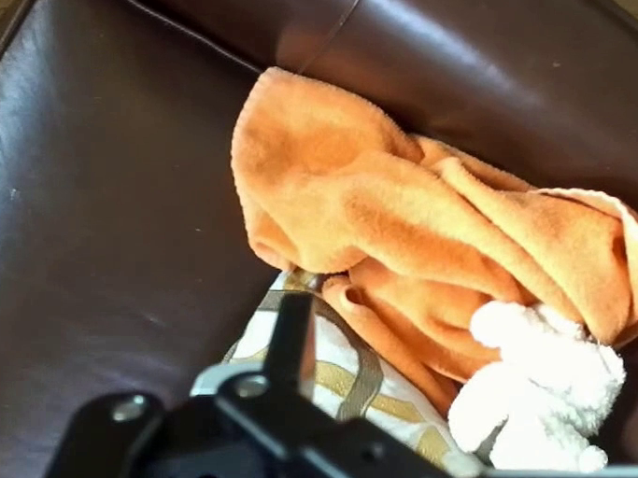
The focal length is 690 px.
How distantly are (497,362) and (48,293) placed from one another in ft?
1.283

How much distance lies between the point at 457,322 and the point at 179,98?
0.308 m

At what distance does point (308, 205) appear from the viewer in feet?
1.725

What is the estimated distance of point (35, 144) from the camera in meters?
0.602

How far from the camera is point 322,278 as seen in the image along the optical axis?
22.23 inches

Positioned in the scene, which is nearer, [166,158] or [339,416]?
[339,416]

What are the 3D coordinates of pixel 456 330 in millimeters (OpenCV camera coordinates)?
(110, 73, 539)

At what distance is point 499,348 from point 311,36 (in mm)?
284

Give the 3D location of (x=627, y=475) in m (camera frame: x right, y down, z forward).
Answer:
(0.044, 0.033, 0.094)

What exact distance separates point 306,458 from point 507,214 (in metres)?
0.423

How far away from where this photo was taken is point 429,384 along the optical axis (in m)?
0.545

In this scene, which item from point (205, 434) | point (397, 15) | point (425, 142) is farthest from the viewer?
point (425, 142)

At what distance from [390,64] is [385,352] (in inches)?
8.67

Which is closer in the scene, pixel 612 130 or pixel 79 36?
pixel 612 130

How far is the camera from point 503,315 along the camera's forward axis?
51.8cm

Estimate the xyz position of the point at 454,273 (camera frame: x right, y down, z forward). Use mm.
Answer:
(101, 25, 505)

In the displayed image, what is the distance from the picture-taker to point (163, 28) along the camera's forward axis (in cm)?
61.4

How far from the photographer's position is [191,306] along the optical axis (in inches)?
24.88

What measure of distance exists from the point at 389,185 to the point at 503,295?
123 mm

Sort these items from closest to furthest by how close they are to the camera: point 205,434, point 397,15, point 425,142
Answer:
point 205,434 → point 397,15 → point 425,142

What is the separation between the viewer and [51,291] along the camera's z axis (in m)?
0.619

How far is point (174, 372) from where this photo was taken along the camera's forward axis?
63.7 cm

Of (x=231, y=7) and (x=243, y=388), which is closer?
(x=243, y=388)
